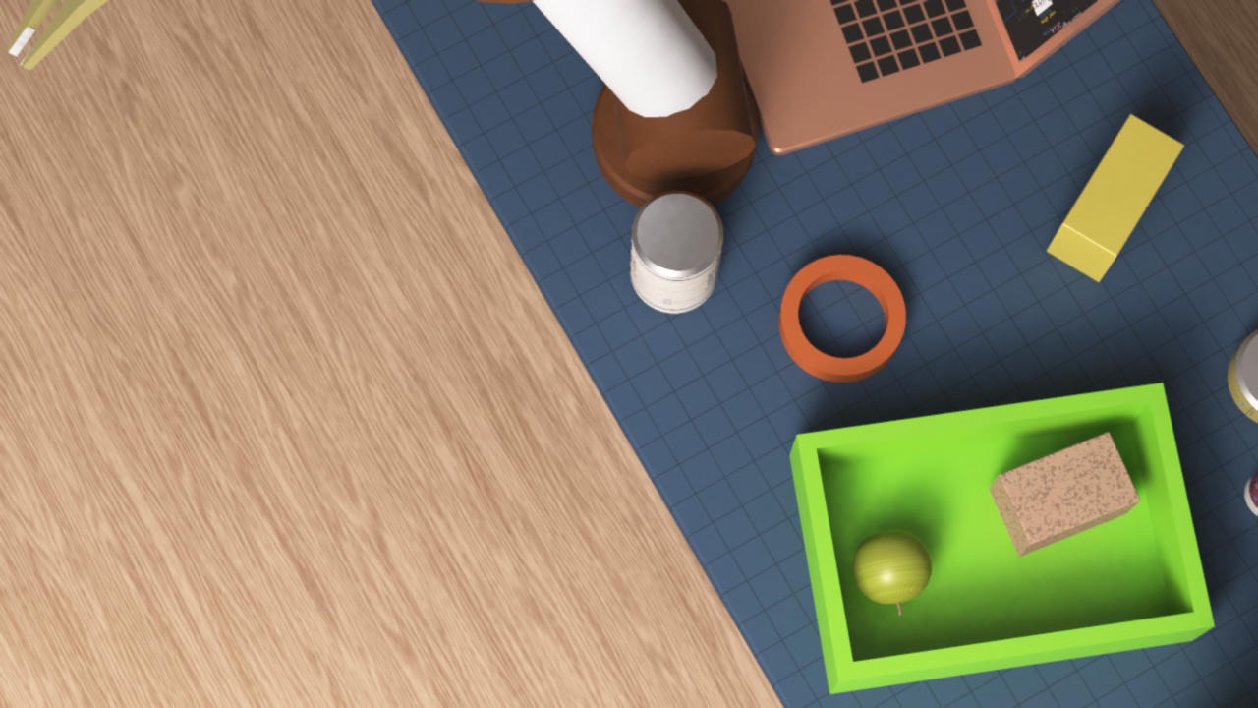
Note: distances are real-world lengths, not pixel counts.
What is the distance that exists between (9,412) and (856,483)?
3.780ft

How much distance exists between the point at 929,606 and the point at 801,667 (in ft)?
0.382

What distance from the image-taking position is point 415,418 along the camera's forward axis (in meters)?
2.724

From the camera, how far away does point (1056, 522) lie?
75.80 inches

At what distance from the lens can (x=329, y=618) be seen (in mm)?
2663

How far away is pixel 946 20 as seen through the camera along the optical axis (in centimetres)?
209.0

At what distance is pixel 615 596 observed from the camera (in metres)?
2.673

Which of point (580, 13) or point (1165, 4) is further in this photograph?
point (1165, 4)

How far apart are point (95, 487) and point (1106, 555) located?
122.7 centimetres

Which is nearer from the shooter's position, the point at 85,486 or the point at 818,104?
the point at 818,104

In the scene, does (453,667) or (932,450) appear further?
(453,667)

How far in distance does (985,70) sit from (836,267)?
22.7 centimetres

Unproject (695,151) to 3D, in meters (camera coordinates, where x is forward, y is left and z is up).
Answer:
(1.939, -0.054, 0.163)

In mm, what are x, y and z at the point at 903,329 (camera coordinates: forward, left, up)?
(2004, -229, 20)

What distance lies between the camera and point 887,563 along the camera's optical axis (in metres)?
1.909

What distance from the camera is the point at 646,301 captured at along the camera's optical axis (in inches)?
79.62

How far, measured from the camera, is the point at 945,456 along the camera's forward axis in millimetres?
1997

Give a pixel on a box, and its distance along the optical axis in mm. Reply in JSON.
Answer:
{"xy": [1115, 198], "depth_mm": 1984}
